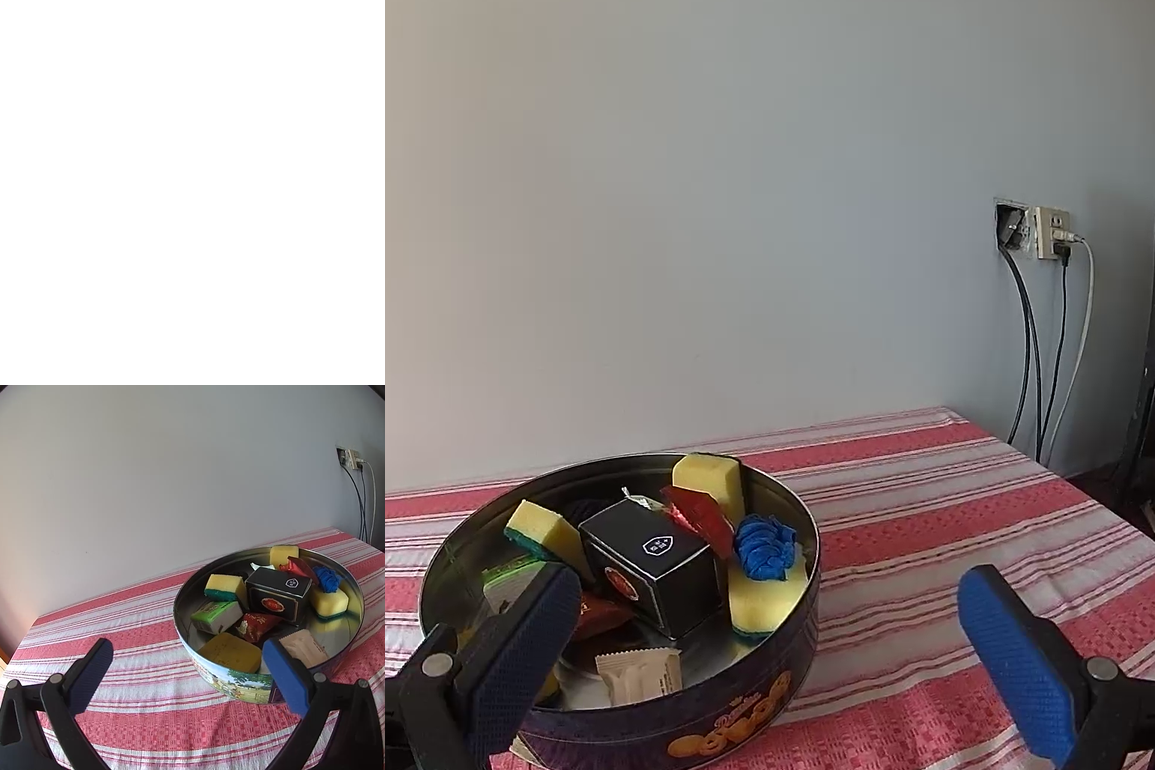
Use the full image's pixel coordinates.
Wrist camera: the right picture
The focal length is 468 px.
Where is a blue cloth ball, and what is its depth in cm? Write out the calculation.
Position in the image: (762, 547)
Endpoints: (765, 515), (765, 581)
Span in pixels = 581 − 515 = 66 px
Physical span ≈ 4.2 cm
Distance from the camera = focal length × physical span ÷ span in pixels = 468 × 4.2 ÷ 66 = 29.8 cm
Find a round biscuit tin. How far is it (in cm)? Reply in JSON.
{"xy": [732, 726], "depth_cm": 19.9}
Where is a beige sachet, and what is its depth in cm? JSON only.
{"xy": [642, 675], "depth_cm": 23.4}
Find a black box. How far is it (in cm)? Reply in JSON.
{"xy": [650, 562], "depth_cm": 27.3}
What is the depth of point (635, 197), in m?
0.43
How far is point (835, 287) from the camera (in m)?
0.53
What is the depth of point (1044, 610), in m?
0.28
